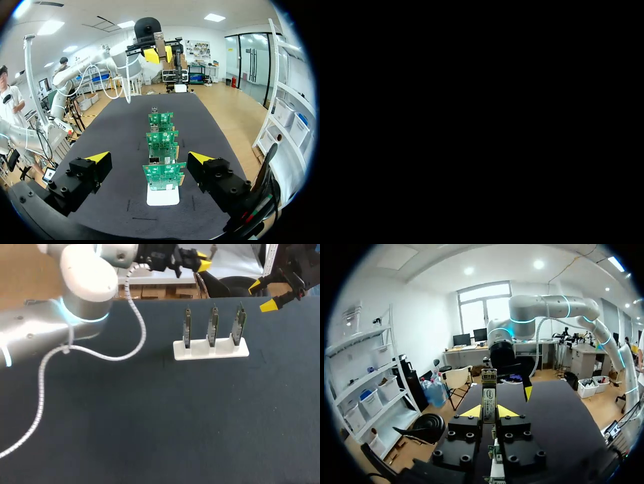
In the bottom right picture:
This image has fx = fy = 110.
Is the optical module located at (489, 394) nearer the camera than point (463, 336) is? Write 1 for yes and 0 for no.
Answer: 1
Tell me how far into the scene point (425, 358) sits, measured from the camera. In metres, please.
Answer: roughly 2.130 m
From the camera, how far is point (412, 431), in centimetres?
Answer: roughly 37.0 cm
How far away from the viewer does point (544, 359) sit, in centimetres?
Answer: roughly 274.5 cm
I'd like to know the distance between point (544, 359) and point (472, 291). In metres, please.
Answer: roughly 3.041 m
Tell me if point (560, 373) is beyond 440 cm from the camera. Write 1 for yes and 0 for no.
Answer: 0
